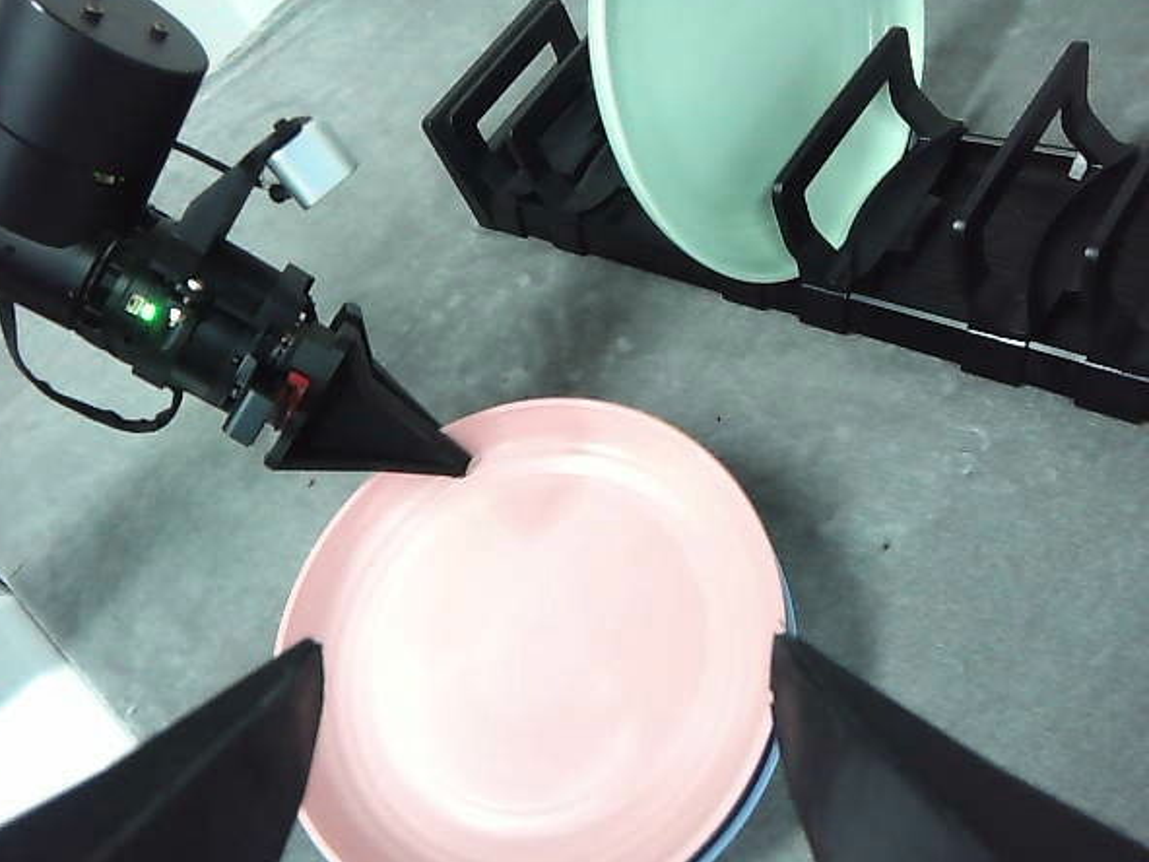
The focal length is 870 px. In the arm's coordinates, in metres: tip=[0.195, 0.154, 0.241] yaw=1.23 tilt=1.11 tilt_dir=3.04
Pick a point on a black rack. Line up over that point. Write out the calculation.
Black rack: pixel (994, 263)
Where the gripper would land: below the picture
Gap right in the picture ≈ 0.120 m
Gap up in the picture ≈ 0.237 m
Picture right, in the arm's axes = (cos(yaw), sin(yaw)) = (cos(1.23), sin(1.23)) = (0.334, 0.942)
Picture up, in the arm's axes = (-sin(yaw), cos(yaw)) = (-0.942, 0.334)
Move = gap right × picture right + gap up × picture up = 0.120 × (0.334, 0.942) + 0.237 × (-0.942, 0.334) = (-0.183, 0.192) m
Goal = tip + move = (0.195, 0.154) + (-0.183, 0.192) = (0.012, 0.346) m
Length of the move = √((-0.183)² + 0.192²) = 0.265 m
Lined up before moving (within 0.02 m)? 0.265 ≥ 0.02, so no
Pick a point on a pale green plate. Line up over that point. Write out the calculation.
Pale green plate: pixel (761, 119)
Where the gripper would land: below the picture
Gap right in the picture ≈ 0.047 m
Gap up in the picture ≈ 0.315 m
Picture right, in the arm's axes = (cos(yaw), sin(yaw)) = (cos(1.23), sin(1.23)) = (0.334, 0.942)
Picture up, in the arm's axes = (-sin(yaw), cos(yaw)) = (-0.942, 0.334)
Move = gap right × picture right + gap up × picture up = 0.047 × (0.334, 0.942) + 0.315 × (-0.942, 0.334) = (-0.281, 0.149) m
Goal = tip + move = (0.195, 0.154) + (-0.281, 0.149) = (-0.086, 0.303) m
Length of the move = √((-0.281)² + 0.149²) = 0.318 m
Lined up before moving (within 0.02 m)? 0.318 ≥ 0.02, so no
